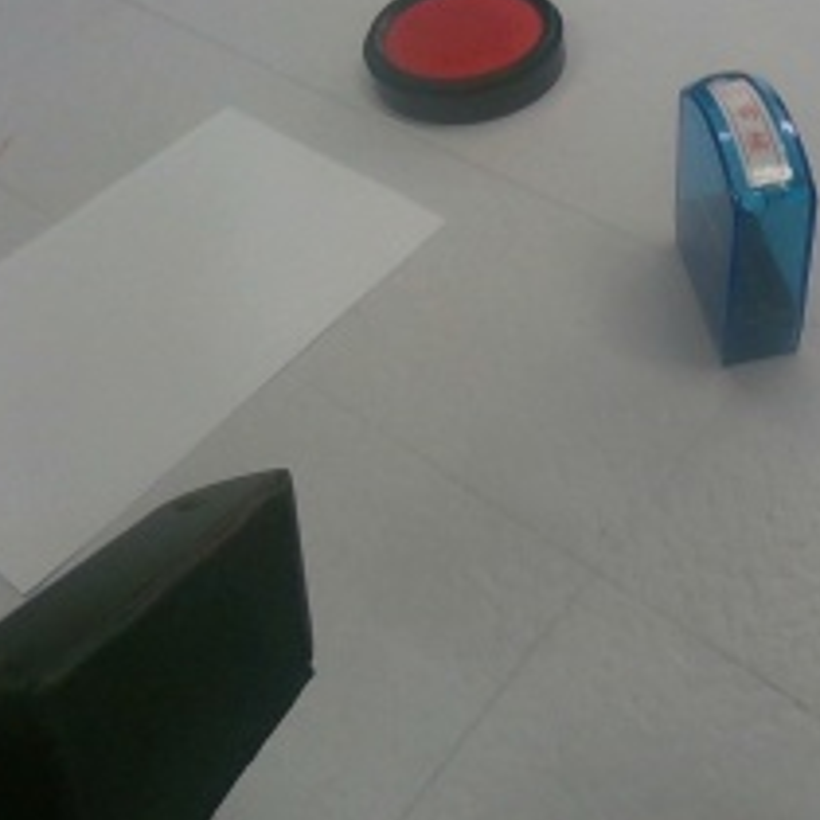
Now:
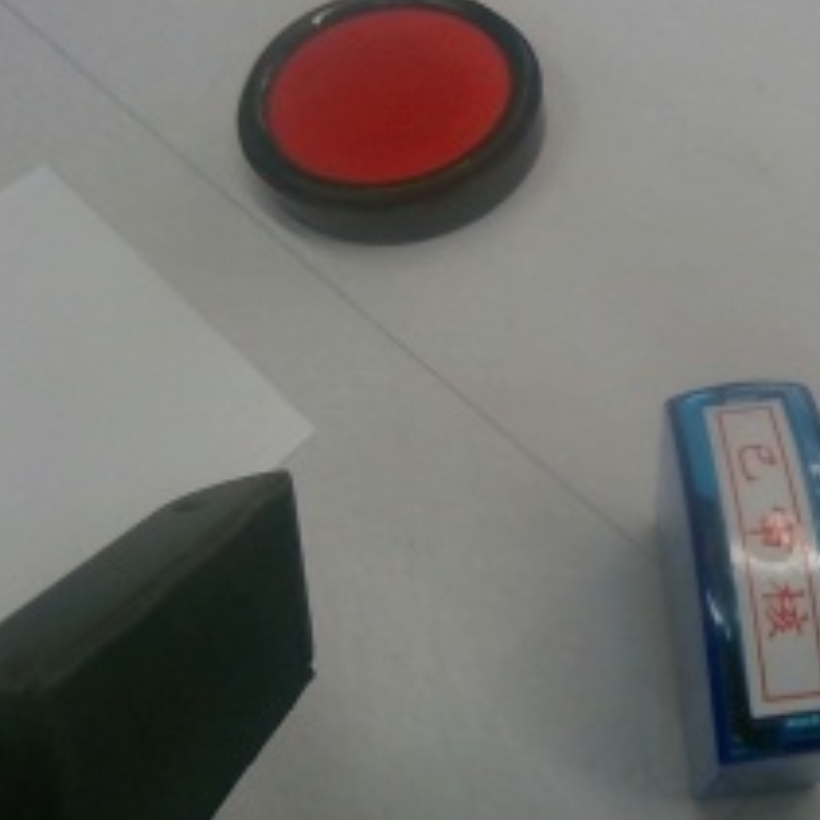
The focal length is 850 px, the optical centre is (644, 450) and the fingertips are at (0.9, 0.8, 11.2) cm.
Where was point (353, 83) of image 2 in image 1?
[441, 27]
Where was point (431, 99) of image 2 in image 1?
[494, 34]
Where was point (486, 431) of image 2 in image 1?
[557, 210]
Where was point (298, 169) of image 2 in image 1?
[404, 73]
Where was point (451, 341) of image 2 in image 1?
[523, 169]
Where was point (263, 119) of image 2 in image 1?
[382, 46]
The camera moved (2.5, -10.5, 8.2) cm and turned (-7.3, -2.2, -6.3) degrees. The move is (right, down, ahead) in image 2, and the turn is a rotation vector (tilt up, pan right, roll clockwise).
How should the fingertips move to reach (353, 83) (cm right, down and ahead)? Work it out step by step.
In image 1: (441, 27)
Lens distortion: small
Without the rotation = (441, 27) rotated by (7.3, 2.2, 6.3) degrees = (518, -134)
Shift in y = -134 - 83 = -217 px
Pixels from centre = -134 - 450 = -584 px
Depth = (focal length * move down - pixels from centre * move ahead) / shift = (850 * (-10.5) - (-584) * 8.2) / (-217) = (-8925 - (-4788.8)) / (-217) = -4136.2 / (-217) = 19.1 cm
Right of the camera = (x - centre x) * depth / focal length = (353 - 644) * 19.1 / 850 = -6.5 cm
Down from the camera = (y - centre y) * depth / focal length = (83 - 450) * 19.1 / 850 = -8.2 cm
From the fingertips = (right, down, depth) - fingertips = (-6.5, -8.2, 19.1) - (0.9, 0.8, 11.2) = (-7.4, -9.0, 7.9) cm
Would closing now pinch that exact spot? no
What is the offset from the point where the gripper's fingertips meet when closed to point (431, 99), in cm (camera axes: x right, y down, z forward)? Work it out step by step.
In image 1: (494, 34)
Lens distortion: small
Without the rotation = (494, 34) rotated by (7.3, 2.2, 6.3) degrees = (573, -121)
Shift in y = -121 - 99 = -220 px
Pixels from centre = -121 - 450 = -571 px
Depth = (focal length * move down - pixels from centre * move ahead) / shift = (850 * (-10.5) - (-571) * 8.2) / (-220) = (-8925 - (-4682.2)) / (-220) = -4242.8 / (-220) = 19.3 cm
Right of the camera = (x - centre x) * depth / focal length = (431 - 644) * 19.3 / 850 = -4.8 cm
Down from the camera = (y - centre y) * depth / focal length = (99 - 450) * 19.3 / 850 = -8.0 cm
From the fingertips = (right, down, depth) - fingertips = (-4.8, -8.0, 19.3) - (0.9, 0.8, 11.2) = (-5.7, -8.8, 8.1) cm
Would closing now pinch that exact spot? no
